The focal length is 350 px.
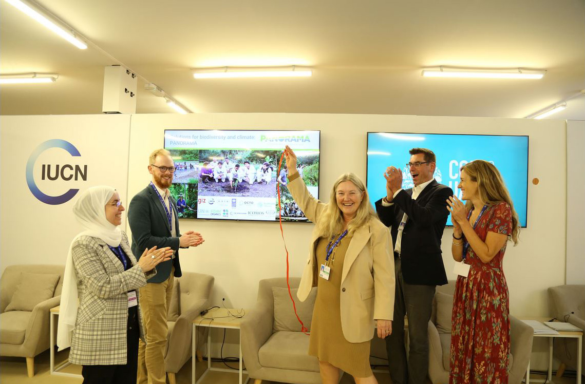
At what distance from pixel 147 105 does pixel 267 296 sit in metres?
5.83

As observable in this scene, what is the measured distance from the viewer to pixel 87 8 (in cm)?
367

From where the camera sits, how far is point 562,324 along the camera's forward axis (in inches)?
133

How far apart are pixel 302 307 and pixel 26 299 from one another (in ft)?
10.0

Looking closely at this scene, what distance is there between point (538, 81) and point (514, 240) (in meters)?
4.51

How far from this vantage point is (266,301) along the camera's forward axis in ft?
11.7

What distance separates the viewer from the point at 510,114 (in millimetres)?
7680

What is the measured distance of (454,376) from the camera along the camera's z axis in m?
2.39

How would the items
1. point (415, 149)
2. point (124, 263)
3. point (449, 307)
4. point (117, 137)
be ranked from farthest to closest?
point (117, 137) > point (449, 307) > point (415, 149) > point (124, 263)

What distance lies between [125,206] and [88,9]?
2.11 m

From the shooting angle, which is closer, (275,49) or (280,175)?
(280,175)

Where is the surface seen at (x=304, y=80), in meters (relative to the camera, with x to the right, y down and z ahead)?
(0.20, -1.82, 5.79)

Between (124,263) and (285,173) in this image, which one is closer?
(124,263)

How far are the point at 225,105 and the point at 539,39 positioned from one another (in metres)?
5.41

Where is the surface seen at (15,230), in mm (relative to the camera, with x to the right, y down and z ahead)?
(-3360, 470, 4293)

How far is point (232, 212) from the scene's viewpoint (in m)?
3.92

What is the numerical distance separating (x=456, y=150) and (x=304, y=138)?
5.39ft

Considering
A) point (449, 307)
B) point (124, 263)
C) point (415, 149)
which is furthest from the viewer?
point (449, 307)

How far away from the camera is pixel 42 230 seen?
168 inches

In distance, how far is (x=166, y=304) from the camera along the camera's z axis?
2941 mm

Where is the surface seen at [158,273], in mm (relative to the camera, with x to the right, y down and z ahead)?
(-1025, 622, 2709)

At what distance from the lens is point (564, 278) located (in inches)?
150

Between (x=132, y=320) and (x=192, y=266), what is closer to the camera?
(x=132, y=320)
